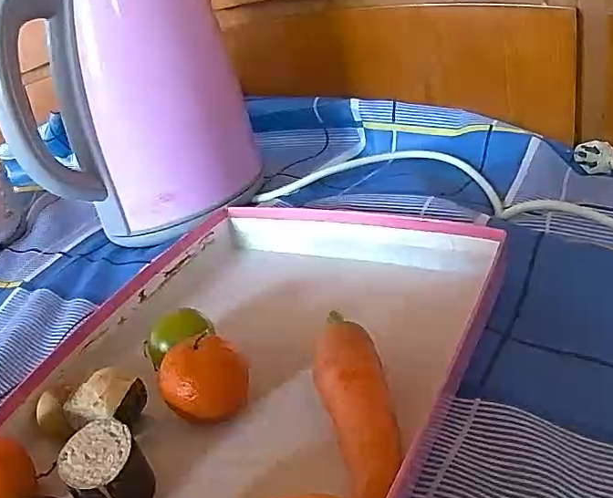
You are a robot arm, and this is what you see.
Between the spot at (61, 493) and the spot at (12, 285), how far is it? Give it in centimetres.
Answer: They're about 29.0 centimetres apart.
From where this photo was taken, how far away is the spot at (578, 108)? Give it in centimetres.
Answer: It's about 45.0 centimetres away.
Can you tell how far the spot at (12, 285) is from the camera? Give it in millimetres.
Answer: Estimated at 449 millimetres.
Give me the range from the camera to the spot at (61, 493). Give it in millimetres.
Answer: Depth: 213 millimetres.
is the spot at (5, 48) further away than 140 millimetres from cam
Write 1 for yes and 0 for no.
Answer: 1
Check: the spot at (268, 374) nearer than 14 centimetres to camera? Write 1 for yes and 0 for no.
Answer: 0
